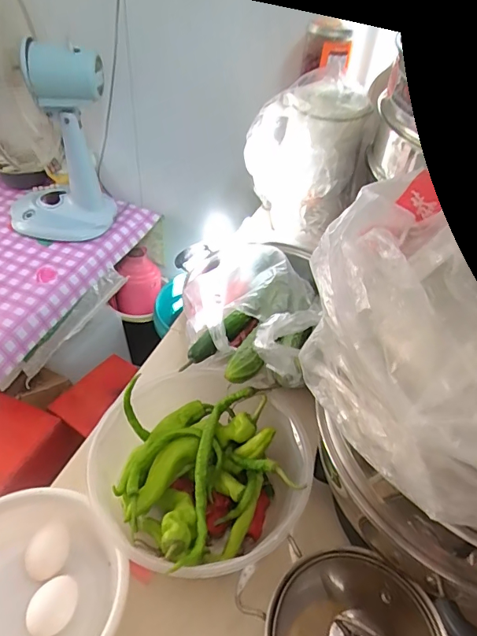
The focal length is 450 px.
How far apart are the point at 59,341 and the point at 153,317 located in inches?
13.02

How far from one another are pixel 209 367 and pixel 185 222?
1204mm

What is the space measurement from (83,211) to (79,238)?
99mm

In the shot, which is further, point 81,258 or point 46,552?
point 81,258

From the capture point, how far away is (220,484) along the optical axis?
0.521 m

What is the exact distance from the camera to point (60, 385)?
123.8 cm

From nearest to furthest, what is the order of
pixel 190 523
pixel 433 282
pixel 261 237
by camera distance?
pixel 433 282 → pixel 190 523 → pixel 261 237

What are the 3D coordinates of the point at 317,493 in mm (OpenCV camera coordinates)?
(100, 221, 567)

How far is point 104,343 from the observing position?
1.389 metres

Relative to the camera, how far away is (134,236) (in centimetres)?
133.2

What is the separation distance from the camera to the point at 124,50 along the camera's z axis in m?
1.040

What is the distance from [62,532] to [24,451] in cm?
62.9

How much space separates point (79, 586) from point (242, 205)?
49.91 inches

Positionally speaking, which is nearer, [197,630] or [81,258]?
[197,630]

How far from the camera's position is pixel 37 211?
1215 millimetres

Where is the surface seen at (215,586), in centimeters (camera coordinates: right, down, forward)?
(-2.5, 28.8, 48.2)

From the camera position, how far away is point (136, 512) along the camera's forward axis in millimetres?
470

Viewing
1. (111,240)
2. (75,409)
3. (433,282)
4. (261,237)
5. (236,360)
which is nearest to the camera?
(433,282)

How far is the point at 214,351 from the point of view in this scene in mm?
581

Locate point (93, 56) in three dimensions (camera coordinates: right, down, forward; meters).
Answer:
(-0.330, -0.595, 1.021)

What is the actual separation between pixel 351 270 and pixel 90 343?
3.973 feet

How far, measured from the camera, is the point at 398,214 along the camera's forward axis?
0.368 meters
